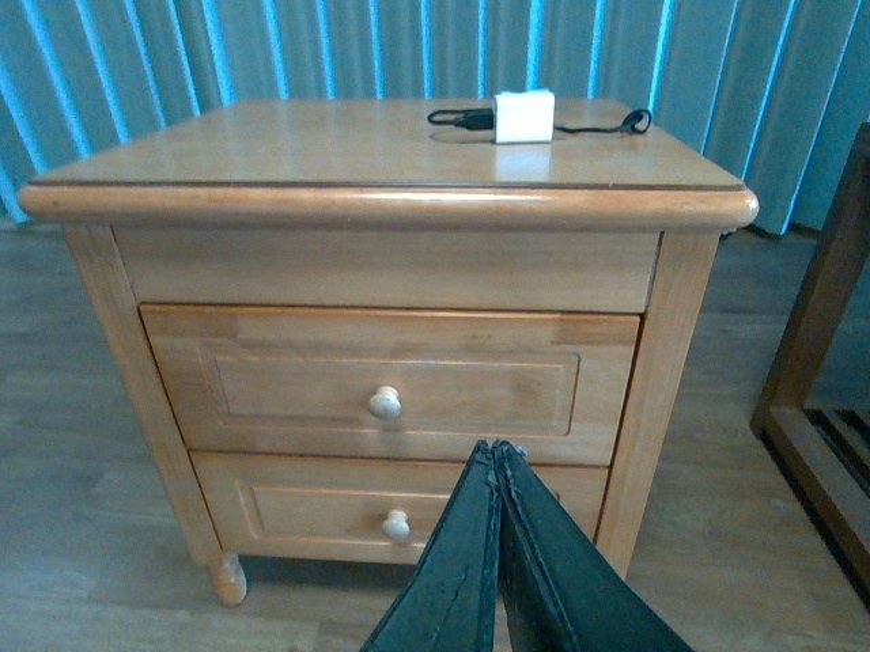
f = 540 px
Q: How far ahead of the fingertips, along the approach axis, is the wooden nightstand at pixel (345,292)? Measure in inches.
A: 10.9
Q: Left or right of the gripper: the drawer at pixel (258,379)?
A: left
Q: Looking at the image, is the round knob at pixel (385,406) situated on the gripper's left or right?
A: left
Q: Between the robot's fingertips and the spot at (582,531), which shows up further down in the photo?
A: the spot at (582,531)
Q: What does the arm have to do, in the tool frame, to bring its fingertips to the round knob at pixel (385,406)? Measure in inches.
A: 1.9 left, then 7.3 down, then 10.0 forward
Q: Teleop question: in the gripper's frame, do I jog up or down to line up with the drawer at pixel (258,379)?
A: down
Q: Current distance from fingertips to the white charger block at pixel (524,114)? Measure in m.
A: 0.390
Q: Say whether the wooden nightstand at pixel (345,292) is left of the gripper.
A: yes
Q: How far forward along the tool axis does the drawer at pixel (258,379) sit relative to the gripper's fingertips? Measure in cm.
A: 28.0
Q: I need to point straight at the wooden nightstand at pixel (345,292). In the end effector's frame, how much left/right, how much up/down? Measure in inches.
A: 2.9 left, then 4.0 down
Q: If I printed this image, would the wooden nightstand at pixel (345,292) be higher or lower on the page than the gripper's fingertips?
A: higher
